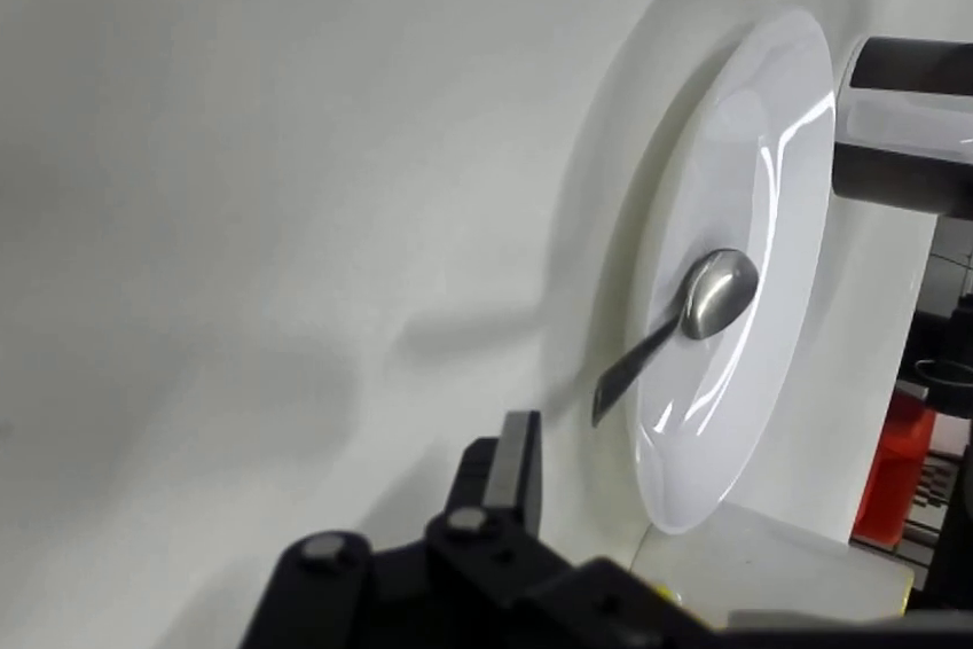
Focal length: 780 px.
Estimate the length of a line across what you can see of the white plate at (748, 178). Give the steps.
True span ≈ 17.6 cm
Edges: (665, 531), (785, 12)
Apparent span = √((785 − 665)² + (531 − 12)²) = 533 px
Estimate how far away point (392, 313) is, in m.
0.147
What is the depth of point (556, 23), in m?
0.169
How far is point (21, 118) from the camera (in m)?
0.085
